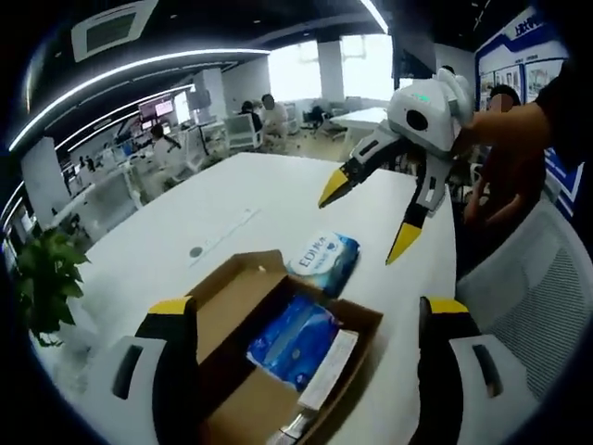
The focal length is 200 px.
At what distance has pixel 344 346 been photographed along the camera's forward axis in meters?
0.205

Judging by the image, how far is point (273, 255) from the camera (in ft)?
0.985

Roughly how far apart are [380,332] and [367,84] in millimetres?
5087

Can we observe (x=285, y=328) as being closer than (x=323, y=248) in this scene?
Yes

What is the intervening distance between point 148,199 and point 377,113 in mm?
3485

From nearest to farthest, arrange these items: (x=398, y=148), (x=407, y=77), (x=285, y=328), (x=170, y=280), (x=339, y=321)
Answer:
(x=398, y=148) → (x=285, y=328) → (x=339, y=321) → (x=170, y=280) → (x=407, y=77)

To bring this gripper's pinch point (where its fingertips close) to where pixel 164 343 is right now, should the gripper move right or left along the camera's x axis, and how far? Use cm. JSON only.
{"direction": "left", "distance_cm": 5.7}

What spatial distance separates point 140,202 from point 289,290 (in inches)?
73.97

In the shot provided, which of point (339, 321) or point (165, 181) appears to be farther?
point (165, 181)

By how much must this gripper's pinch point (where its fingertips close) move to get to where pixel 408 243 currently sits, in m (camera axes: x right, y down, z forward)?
(0.104, -0.023, 0.047)

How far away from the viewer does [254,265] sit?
35.3 centimetres

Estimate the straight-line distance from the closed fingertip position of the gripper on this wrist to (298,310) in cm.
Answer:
16.6

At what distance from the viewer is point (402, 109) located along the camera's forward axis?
143 millimetres

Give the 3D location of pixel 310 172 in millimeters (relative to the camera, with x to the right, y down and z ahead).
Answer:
(26, -172, 794)

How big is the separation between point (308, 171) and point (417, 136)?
676 mm

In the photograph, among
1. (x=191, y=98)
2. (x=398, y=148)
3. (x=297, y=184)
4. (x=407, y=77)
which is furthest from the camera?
(x=191, y=98)

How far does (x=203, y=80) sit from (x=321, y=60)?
3730 mm

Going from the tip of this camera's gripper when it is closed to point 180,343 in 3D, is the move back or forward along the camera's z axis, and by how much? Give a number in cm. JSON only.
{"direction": "back", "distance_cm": 6.8}

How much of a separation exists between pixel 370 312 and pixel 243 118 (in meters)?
3.110

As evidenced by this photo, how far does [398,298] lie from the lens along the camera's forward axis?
0.315m

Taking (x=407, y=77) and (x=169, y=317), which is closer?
(x=169, y=317)

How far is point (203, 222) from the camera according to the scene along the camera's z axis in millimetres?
572

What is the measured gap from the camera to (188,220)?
1.931 feet

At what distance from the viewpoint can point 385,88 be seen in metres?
3.650

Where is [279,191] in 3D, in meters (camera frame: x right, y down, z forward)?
(-0.089, -0.083, 0.689)

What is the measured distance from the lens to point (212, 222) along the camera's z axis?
56.7 cm

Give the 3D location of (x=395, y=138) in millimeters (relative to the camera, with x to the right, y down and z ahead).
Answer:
(101, -85, 190)
